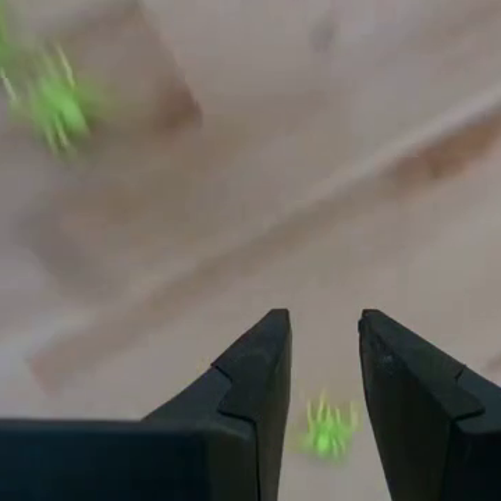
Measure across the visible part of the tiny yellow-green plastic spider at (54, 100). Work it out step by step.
Physical span ≈ 2.0 cm
Endpoints: (29, 120), (79, 81)
Span in pixels = sqrt((79 - 29)^2 + (120 - 81)^2) = 63 px
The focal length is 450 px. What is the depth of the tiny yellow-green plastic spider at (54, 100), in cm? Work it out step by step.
Depth = focal length * physical span / span in pixels = 450 * 2.0 / 63 = 14.3 cm
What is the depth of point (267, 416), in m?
0.07
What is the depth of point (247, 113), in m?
0.15
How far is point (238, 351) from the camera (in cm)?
8.0
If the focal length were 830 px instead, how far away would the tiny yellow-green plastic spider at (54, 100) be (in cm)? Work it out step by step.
Depth = focal length * physical span / span in pixels = 830 * 2.0 / 63 = 26.3 cm
